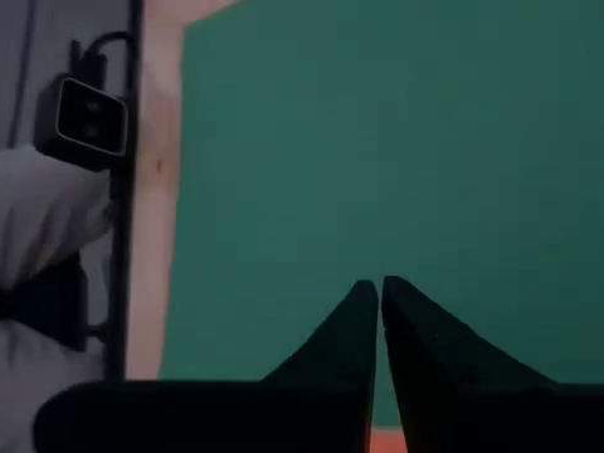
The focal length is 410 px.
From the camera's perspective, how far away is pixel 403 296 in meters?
0.09

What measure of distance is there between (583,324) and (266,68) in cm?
20.7

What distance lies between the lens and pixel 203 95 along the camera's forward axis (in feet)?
0.89

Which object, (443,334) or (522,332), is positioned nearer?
(443,334)

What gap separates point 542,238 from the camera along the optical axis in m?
0.14

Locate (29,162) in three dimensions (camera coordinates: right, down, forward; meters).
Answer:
(-0.369, -0.087, 0.586)

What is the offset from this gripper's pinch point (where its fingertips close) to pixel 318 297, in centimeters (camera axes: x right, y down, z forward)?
(-1.2, 1.4, 8.4)

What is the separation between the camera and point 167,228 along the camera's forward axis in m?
0.26

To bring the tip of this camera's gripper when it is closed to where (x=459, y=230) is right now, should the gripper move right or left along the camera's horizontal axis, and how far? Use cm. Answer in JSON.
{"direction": "right", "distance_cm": 4.5}

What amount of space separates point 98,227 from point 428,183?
58.5 centimetres

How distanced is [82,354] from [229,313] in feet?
1.45

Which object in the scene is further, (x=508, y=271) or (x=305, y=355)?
(x=508, y=271)

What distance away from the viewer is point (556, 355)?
135 millimetres

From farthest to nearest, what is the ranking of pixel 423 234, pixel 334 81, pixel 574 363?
pixel 334 81 → pixel 423 234 → pixel 574 363

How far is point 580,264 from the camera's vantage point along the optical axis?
136mm

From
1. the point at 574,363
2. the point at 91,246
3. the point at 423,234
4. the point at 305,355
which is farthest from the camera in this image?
the point at 91,246

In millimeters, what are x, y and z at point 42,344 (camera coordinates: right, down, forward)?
(-337, 154, 559)

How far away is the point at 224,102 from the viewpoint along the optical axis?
25.8 centimetres

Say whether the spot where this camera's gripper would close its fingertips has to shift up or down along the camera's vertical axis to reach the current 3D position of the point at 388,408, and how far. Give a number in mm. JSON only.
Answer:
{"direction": "down", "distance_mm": 55}

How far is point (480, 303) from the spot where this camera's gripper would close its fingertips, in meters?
0.07

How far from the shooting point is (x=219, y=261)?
9.13 inches

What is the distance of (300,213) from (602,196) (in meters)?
0.13

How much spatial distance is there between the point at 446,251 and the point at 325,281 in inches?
2.28

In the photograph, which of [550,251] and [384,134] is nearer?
[550,251]

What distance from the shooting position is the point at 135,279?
0.886ft

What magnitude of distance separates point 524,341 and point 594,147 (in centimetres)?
7.6

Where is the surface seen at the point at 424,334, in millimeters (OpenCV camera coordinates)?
(22, 19, 71)
